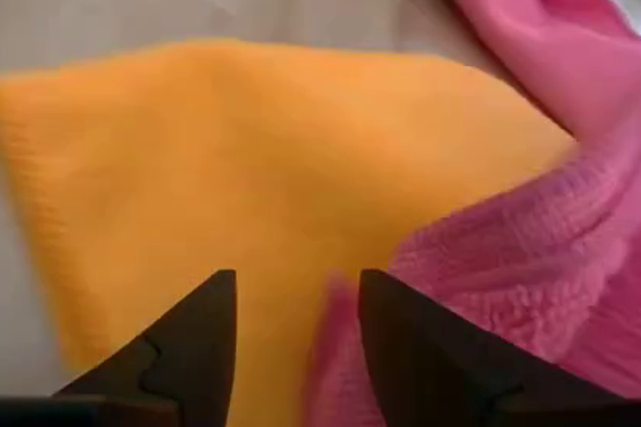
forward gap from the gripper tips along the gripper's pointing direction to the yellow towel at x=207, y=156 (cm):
4.3
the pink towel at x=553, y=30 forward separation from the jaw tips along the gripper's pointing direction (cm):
18.8
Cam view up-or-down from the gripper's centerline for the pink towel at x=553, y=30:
up
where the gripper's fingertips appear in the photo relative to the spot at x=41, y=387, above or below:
above
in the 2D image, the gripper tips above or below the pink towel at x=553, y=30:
below
